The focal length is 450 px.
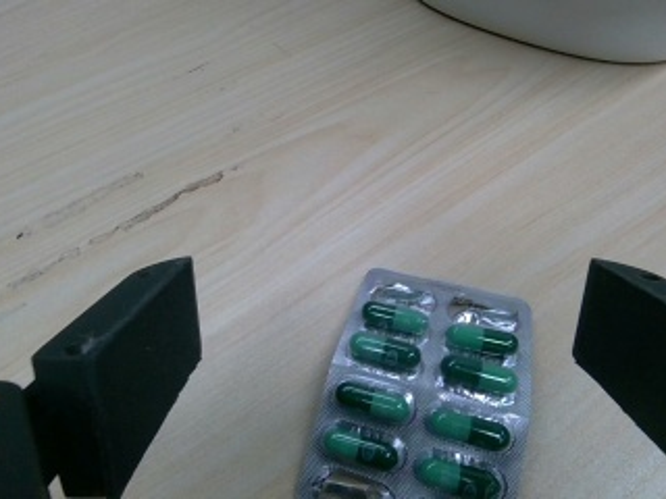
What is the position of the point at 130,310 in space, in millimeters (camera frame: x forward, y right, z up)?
(74, -33, -10)

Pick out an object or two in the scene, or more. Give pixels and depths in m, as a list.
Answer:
- blister pack (421,387): 0.134 m

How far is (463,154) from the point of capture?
194 mm

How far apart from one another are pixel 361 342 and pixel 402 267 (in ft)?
0.131

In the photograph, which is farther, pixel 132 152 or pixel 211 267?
pixel 132 152

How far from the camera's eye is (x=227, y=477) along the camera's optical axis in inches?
5.29

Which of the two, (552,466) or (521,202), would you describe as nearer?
(552,466)

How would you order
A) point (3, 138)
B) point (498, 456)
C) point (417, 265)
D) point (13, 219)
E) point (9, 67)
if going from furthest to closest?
point (9, 67) → point (3, 138) → point (13, 219) → point (417, 265) → point (498, 456)

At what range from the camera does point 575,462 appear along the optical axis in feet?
0.414

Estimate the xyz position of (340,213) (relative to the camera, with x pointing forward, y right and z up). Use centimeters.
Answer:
(18.4, 0.3, 1.5)

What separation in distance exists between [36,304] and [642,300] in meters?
0.193

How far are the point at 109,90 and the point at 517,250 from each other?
0.726 feet

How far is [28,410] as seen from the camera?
63 mm

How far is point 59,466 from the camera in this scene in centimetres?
6.6

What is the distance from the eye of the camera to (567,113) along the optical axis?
202mm

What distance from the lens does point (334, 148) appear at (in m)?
0.203

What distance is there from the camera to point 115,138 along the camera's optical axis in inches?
8.71

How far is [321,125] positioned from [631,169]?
0.442 feet
